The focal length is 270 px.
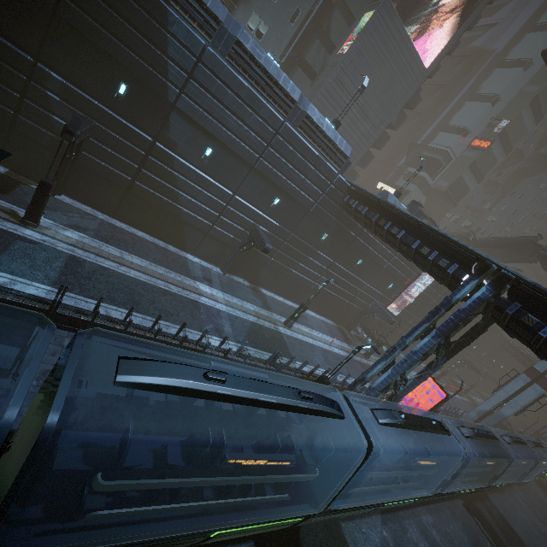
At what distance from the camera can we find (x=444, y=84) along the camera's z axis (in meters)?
53.4

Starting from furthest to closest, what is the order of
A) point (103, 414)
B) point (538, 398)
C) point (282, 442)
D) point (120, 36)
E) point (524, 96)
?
point (524, 96) > point (538, 398) > point (120, 36) > point (282, 442) > point (103, 414)

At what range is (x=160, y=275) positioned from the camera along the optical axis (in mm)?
16781

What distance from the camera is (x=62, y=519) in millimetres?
5430

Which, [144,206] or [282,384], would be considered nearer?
[282,384]

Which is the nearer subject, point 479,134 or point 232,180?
point 232,180

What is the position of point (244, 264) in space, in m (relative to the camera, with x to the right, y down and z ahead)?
(-2.58, -0.79, 23.95)

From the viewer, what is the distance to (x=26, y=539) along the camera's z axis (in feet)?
14.7

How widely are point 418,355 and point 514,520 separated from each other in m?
25.1

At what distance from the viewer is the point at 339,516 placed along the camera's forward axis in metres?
10.3

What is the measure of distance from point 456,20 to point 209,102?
32840mm

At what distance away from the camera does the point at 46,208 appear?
14859mm

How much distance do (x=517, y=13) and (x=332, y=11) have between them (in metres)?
45.7

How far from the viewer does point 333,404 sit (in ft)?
25.9

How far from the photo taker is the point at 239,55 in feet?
53.2

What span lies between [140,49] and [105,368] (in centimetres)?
1580

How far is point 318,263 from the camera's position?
26.3 m

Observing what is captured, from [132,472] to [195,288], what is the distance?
12.2m

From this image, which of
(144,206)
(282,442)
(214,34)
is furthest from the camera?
(144,206)

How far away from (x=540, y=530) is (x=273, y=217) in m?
39.2

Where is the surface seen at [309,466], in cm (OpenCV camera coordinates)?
(106, 565, 802)

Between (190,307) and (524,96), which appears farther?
(524,96)

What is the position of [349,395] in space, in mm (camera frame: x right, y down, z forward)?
(4359, 6941, 15586)
